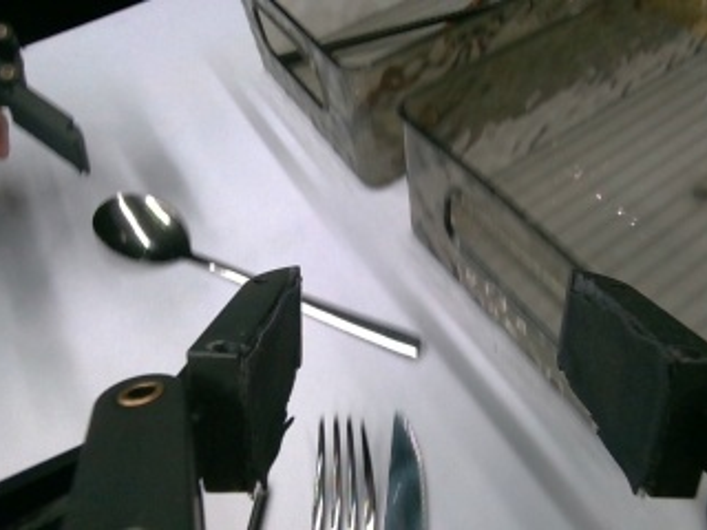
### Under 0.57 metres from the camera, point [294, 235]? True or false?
true

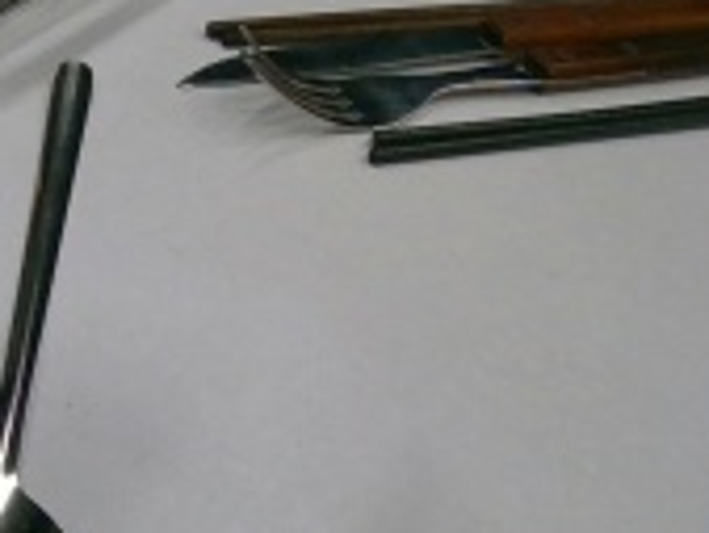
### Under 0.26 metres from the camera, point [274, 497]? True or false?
true

